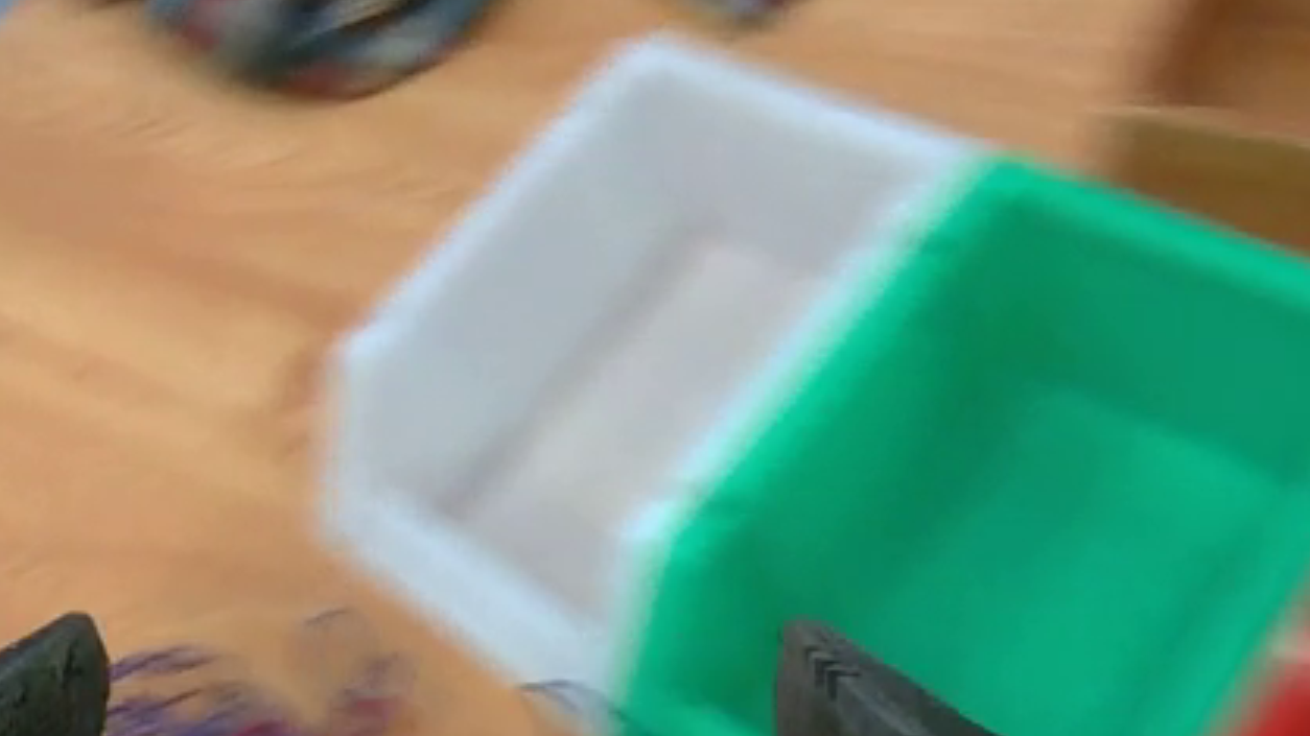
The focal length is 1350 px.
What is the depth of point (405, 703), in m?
0.414
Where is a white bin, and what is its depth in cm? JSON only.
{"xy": [559, 377], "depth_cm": 45.1}
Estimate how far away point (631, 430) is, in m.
0.437
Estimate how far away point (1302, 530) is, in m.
0.275
